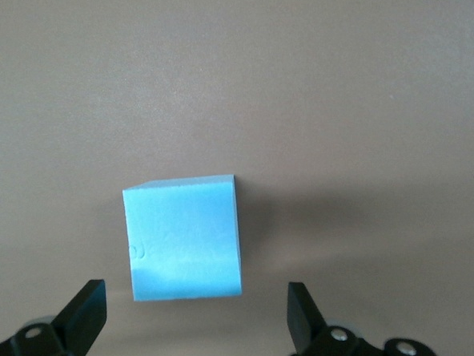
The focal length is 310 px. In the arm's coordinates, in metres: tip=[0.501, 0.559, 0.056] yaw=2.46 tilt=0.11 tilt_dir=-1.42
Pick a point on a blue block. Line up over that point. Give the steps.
Blue block: at (183, 237)
Spot straight below the gripper: (199, 288)
Gap right in the picture ≈ -0.007 m
Gap up in the picture ≈ 0.028 m
Picture right, in the arm's axes = (cos(yaw), sin(yaw)) = (cos(2.46), sin(2.46)) = (-0.777, 0.630)
Picture up, in the arm's axes = (-sin(yaw), cos(yaw)) = (-0.630, -0.777)
Move = gap right × picture right + gap up × picture up = -0.007 × (-0.777, 0.630) + 0.028 × (-0.630, -0.777) = (-0.012, -0.026) m
Goal = tip + move = (0.501, 0.559) + (-0.012, -0.026) = (0.489, 0.533) m
Distance to move = √((-0.012)² + (-0.026)²) = 0.029 m
Lined up already (within 0.02 m)? 0.029 ≥ 0.02, so no
